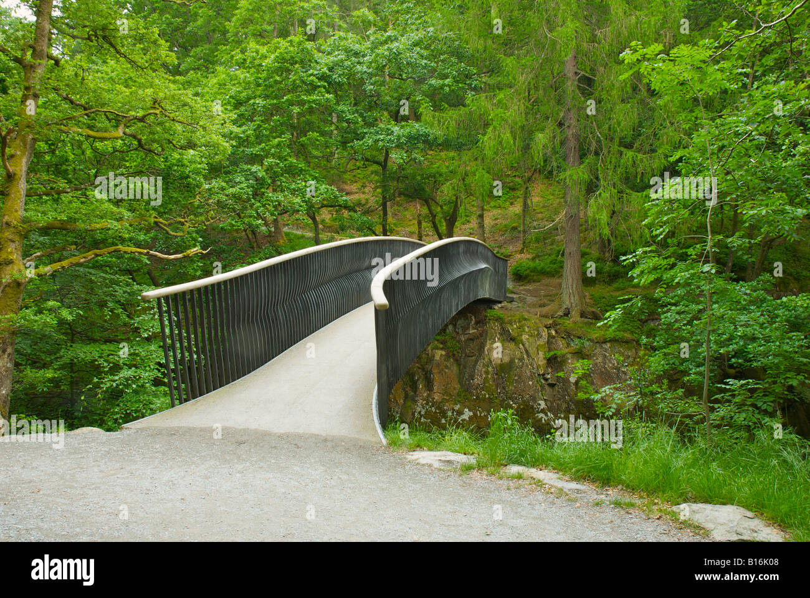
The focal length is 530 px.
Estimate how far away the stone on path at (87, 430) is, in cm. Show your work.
Endpoints: (69, 433), (104, 430)
Physical size ≈ 34.2 cm
Size in the image = √((104 − 69)² + (433 − 430)²) = 35 px
Distance from the camera = focal length × physical size / size in the image = 530 × 34.2 / 35 = 517.9 cm
